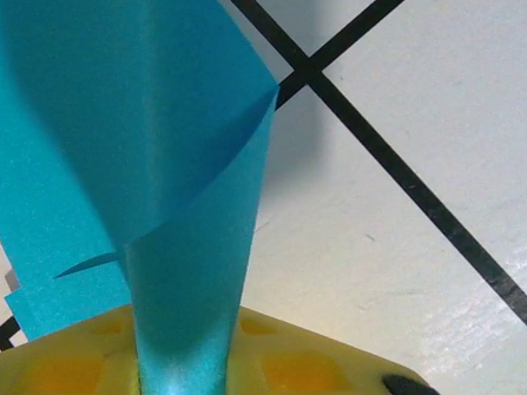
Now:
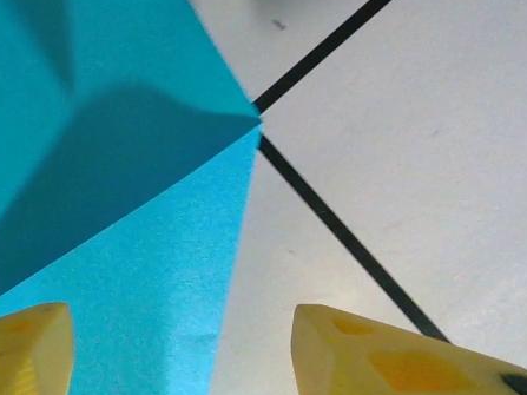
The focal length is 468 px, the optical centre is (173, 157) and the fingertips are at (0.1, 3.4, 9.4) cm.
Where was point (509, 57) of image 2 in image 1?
out of view
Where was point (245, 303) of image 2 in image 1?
[307, 299]
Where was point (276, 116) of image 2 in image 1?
[352, 65]
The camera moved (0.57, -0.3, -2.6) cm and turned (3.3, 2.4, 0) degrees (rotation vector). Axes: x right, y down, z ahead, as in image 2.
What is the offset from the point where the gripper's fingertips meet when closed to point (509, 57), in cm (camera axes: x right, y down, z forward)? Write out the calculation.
Same point in image 1: out of view, so can't triangulate
Depth ≈ 11.5 cm
Right of the camera = (x - centre x) · depth / focal length = (509 - 173) · 11.5 / 468 = 8.3 cm
Down from the camera = (y - centre y) · depth / focal length = (57 - 157) · 11.5 / 468 = -2.5 cm
Offset = (right, down, depth) - fingertips = (8.3, -2.5, 11.5) - (0.1, 3.4, 9.4) = (8.2, -5.9, 2.1) cm
Would the fingertips close on that exact spot? no
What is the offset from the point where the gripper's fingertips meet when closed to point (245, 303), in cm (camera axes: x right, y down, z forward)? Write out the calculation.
Same point in image 1: (307, 299)
Lens distortion: small
Without the rotation = (307, 299) rotated by (-3.3, -2.4, 0) degrees = (288, 327)
Parallax in x = 288 - 245 = 43 px
Pixels from centre = 288 - 173 = 115 px
Depth = (focal length · move right - pixels from centre · move ahead) / parallax = (468 · 0.57 - 115 · (-2.6)) / 43 = (266.76 - (-299)) / 43 = 565.76 / 43 = 13.2 cm
Right of the camera = (x - centre x) · depth / focal length = (245 - 173) · 13.2 / 468 = 2.0 cm
Down from the camera = (y - centre y) · depth / focal length = (303 - 157) · 13.2 / 468 = 4.1 cm
Offset = (right, down, depth) - fingertips = (2.0, 4.1, 13.2) - (0.1, 3.4, 9.4) = (1.9, 0.7, 3.8) cm
Would the fingertips close on that exact spot? no
